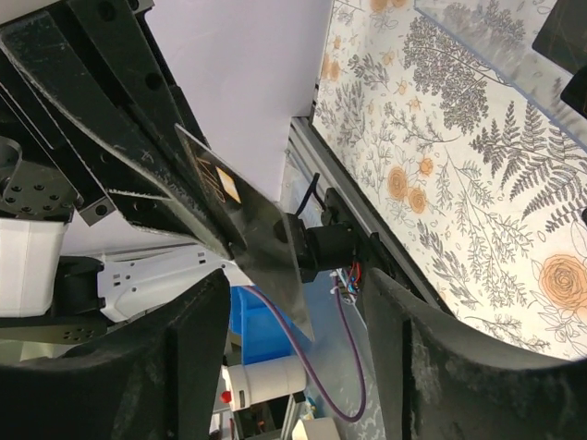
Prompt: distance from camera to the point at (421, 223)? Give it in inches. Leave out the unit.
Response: 16.9

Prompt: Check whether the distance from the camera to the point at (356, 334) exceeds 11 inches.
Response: Yes.

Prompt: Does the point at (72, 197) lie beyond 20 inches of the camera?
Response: No.

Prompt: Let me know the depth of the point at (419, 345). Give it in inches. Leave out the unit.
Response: 3.2

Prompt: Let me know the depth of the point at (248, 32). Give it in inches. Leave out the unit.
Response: 25.5

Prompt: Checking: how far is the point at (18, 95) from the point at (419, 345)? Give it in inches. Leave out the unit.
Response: 7.2

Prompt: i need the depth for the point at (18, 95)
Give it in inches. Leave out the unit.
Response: 6.6

